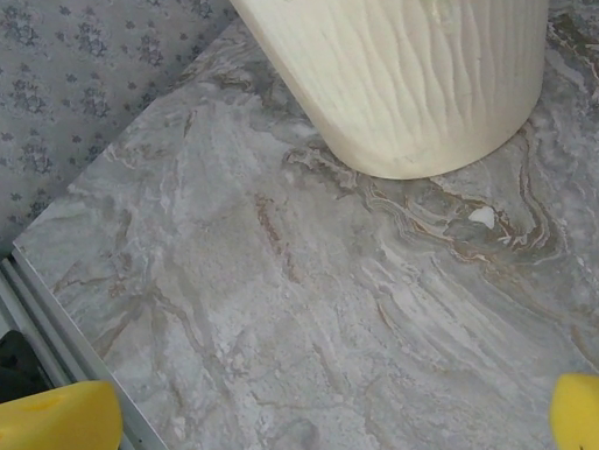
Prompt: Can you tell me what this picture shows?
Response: A cream container with a wavy ribbed texture stands on a grey and brown marbled surface beside flower-patterned wallpaper, with yellow gripper tips at the bottom edge.

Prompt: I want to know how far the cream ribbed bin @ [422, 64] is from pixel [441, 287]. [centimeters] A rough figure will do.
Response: Around 16 centimetres

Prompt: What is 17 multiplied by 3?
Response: 51

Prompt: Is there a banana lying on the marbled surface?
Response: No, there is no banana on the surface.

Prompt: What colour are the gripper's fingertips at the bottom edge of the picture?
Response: The gripper's fingertips are yellow.

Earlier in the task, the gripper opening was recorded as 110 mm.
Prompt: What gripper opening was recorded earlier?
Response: 110 mm

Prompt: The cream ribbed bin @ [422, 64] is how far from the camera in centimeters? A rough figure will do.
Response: Around 28 centimetres

